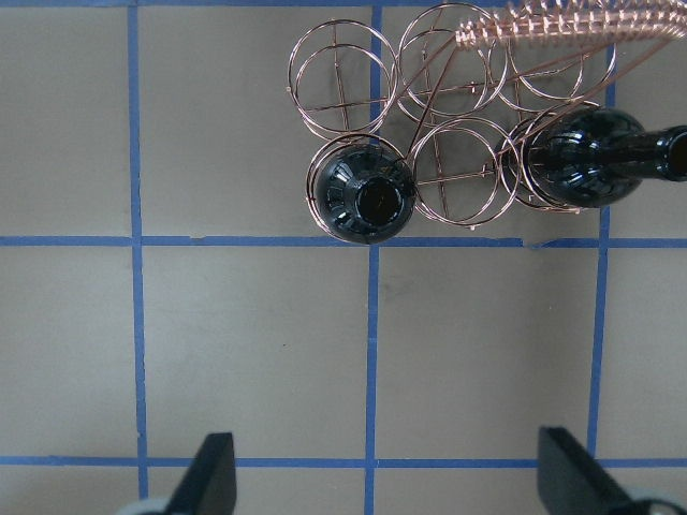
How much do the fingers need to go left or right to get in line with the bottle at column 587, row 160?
Right: 14.9 centimetres.
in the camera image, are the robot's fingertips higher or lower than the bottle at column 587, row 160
Lower.
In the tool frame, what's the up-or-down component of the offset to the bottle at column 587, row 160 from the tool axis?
Up: 10.7 centimetres.
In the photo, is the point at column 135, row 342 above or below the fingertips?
Above.
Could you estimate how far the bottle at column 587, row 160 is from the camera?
Around 33.2 centimetres.
